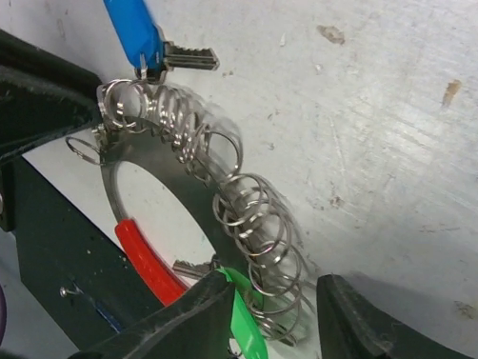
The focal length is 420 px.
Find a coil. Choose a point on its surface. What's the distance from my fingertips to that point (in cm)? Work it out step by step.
Where the fingertips would meet: pixel (273, 278), depth ≈ 14.9 cm
Coil: pixel (143, 107), depth ≈ 19.8 cm
Ahead = object depth - fingertip depth = 19.8 - 14.9 = 4.9 cm
Right of the fingertips ≈ -6.4 cm
Down from the fingertips ≈ -7.6 cm
Total distance = √(ahead² + right² + down²) = √(4.9² + (-6.4)² + (-7.6)²) = 11.1 cm
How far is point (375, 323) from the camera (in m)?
0.092
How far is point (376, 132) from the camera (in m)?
0.130
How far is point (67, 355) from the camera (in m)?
0.371
